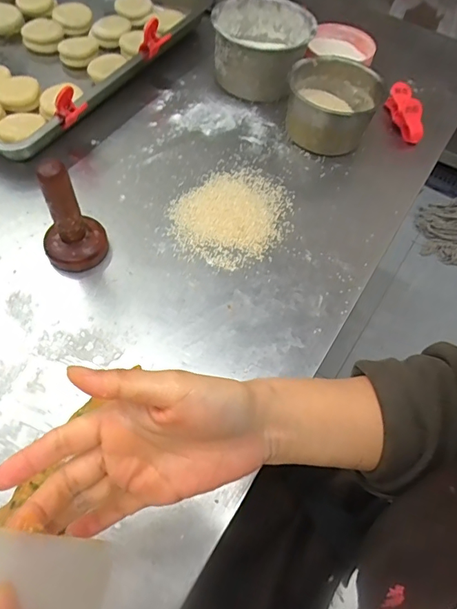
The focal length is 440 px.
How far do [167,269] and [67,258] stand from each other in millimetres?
111

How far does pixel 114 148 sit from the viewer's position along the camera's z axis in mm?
608

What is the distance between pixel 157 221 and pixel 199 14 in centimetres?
44.1

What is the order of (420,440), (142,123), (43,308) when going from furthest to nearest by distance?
(142,123), (43,308), (420,440)

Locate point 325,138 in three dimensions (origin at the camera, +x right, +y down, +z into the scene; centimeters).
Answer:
(13.3, -23.0, 61.8)

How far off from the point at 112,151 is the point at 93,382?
1.516 ft

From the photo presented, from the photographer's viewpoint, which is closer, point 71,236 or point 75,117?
point 71,236

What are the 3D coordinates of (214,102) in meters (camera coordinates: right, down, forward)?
(-0.021, -0.308, 0.675)

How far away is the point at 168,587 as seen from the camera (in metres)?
0.350

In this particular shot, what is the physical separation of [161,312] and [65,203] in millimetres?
149

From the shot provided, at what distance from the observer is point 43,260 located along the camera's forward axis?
50.0 cm

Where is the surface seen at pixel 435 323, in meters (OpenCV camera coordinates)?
(0.721, 0.068, 1.577)

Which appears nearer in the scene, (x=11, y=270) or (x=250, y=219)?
(x=11, y=270)

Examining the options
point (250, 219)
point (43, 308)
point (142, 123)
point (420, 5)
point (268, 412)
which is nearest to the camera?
point (268, 412)

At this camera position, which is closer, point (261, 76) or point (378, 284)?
point (261, 76)

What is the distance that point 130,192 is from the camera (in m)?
0.561

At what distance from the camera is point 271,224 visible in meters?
0.558

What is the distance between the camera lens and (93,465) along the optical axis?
0.251 meters

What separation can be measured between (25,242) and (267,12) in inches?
20.30

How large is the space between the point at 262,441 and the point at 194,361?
19.6 centimetres

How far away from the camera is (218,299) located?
49.5 cm

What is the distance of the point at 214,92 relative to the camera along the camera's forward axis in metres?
0.691

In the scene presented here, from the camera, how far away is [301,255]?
536 mm
